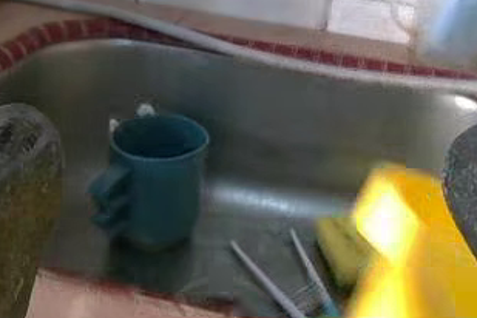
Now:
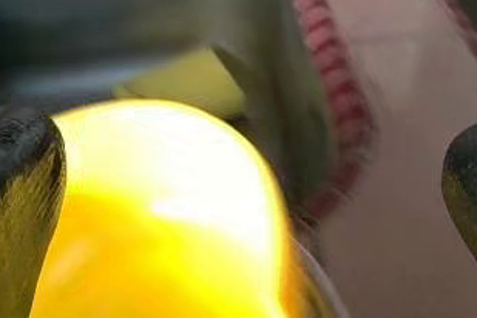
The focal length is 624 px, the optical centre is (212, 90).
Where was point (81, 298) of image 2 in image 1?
out of view
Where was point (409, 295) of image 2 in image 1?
out of view
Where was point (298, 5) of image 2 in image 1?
out of view
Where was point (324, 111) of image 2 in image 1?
out of view
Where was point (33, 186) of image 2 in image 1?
on the gripper
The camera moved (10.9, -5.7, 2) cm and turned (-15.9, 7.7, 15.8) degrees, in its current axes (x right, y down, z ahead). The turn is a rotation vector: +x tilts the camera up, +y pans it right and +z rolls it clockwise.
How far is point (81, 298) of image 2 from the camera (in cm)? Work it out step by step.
Match in image 1: out of view, so can't triangulate
Estimated depth ≈ 15.3 cm
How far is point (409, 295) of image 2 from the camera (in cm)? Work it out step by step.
Match in image 1: out of view, so can't triangulate
Estimated depth ≈ 21.1 cm
